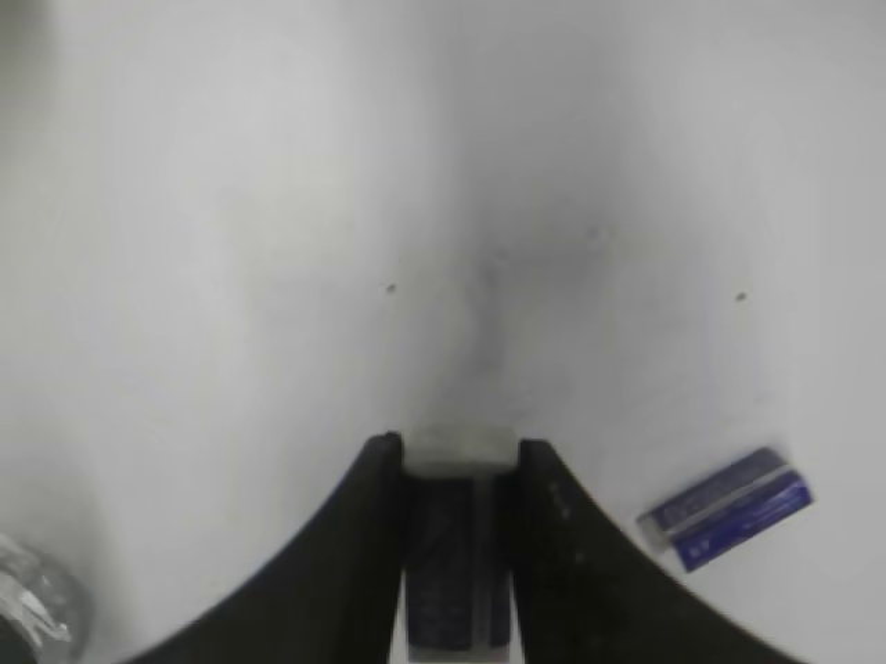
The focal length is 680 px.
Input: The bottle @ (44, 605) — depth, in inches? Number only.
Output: 8
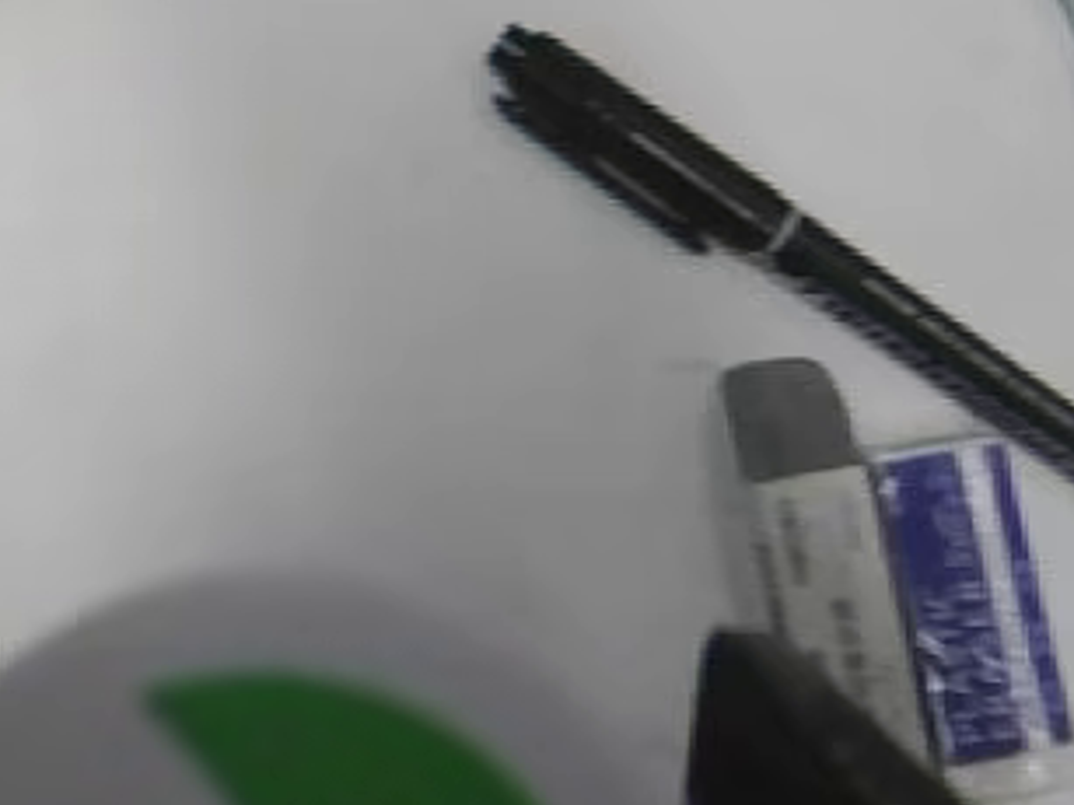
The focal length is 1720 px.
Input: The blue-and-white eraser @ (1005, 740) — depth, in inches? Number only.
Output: 10
